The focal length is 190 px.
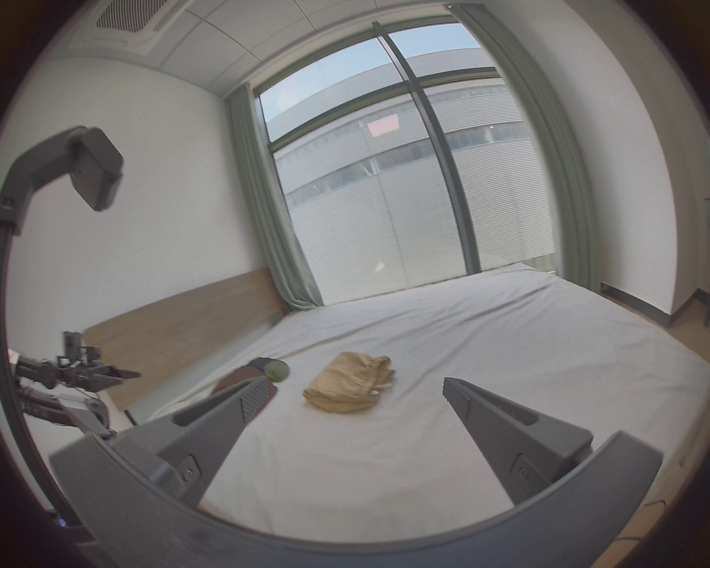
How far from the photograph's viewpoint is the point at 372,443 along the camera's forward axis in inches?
13.84

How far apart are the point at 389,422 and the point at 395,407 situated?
47 mm

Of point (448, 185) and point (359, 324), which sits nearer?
point (359, 324)

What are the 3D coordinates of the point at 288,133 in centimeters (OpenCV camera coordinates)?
(-61.5, -140.3, 144.7)

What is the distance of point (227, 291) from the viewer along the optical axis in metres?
1.185

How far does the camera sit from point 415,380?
510mm

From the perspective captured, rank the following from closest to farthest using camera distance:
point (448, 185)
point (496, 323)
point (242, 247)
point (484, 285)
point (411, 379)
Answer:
1. point (411, 379)
2. point (496, 323)
3. point (484, 285)
4. point (448, 185)
5. point (242, 247)

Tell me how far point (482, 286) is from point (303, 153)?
1.798 m

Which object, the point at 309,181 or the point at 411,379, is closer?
the point at 411,379

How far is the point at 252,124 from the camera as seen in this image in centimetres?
136.3

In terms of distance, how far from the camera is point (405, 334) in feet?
2.577

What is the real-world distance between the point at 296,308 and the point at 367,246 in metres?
0.843

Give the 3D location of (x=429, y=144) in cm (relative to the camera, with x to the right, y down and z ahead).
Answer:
(59.5, -110.9, 125.2)

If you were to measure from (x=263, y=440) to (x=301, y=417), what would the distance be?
13.2 centimetres

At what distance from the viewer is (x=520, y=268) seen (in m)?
1.059

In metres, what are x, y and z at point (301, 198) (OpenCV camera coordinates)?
(-0.481, -0.774, 1.615)

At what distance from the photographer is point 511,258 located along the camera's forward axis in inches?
47.13

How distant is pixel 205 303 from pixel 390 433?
1214 millimetres

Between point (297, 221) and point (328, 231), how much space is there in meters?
0.318

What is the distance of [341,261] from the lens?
5.410 ft

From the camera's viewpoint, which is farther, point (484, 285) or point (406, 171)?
point (406, 171)

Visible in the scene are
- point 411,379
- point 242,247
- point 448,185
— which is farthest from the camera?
point 242,247

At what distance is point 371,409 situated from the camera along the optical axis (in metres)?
0.458
